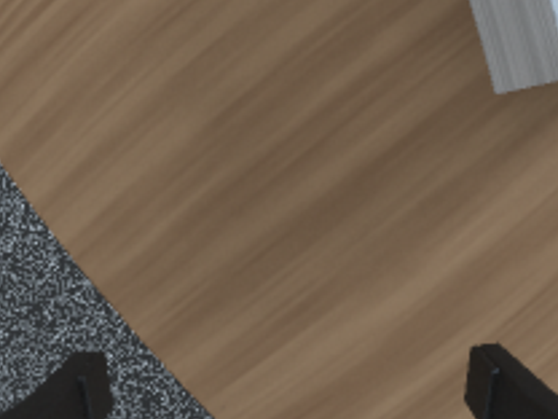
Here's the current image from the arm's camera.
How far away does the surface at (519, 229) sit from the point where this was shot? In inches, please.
6.7 inches
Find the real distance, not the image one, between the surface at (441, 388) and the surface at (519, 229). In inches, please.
2.6 inches
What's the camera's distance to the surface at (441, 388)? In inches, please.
7.0 inches
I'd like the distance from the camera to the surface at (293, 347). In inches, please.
7.0 inches
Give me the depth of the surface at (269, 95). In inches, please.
6.6 inches
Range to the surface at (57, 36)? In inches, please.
6.6 inches
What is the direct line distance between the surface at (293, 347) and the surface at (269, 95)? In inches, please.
3.5 inches
